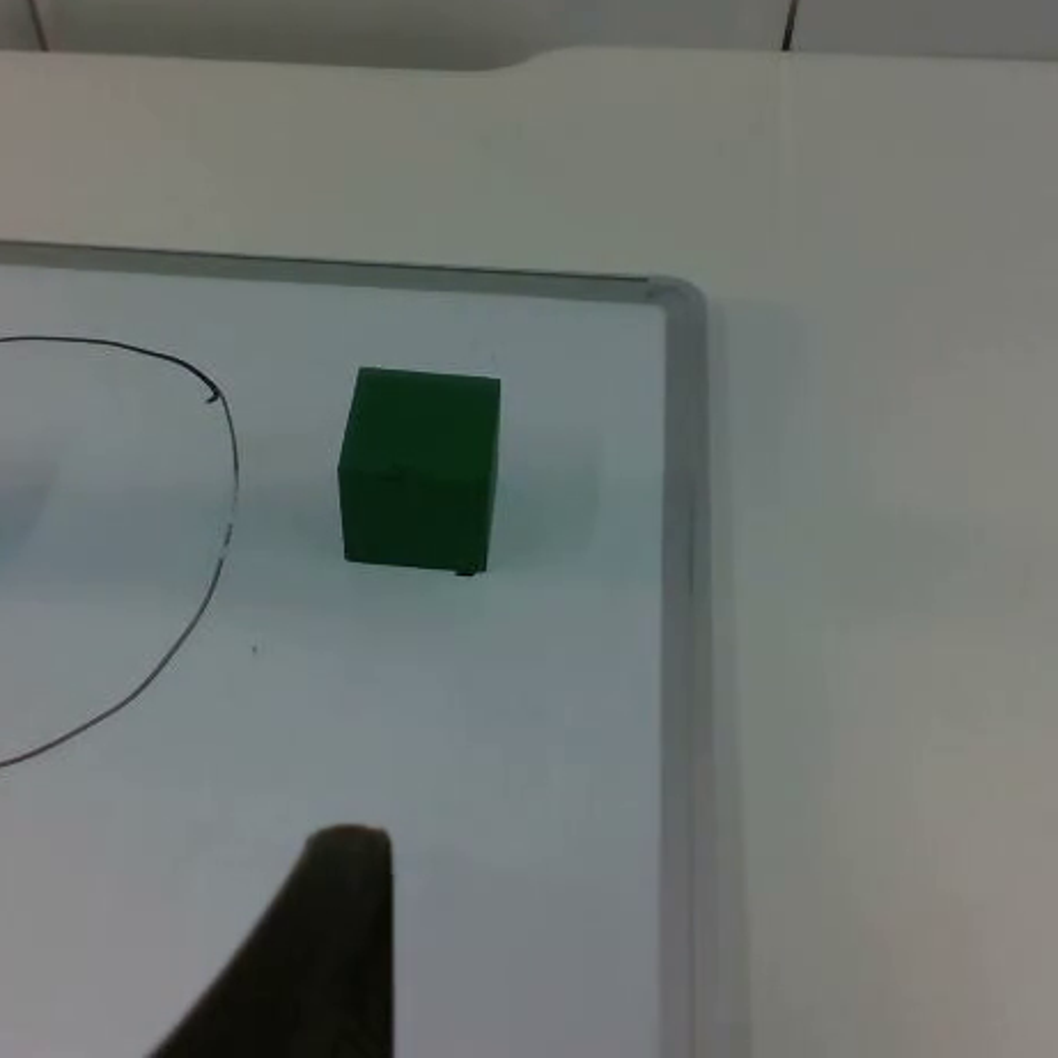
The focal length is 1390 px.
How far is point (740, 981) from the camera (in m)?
0.39
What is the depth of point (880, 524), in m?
0.50
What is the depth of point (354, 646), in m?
0.47
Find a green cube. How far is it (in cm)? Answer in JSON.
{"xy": [421, 469], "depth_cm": 44.9}
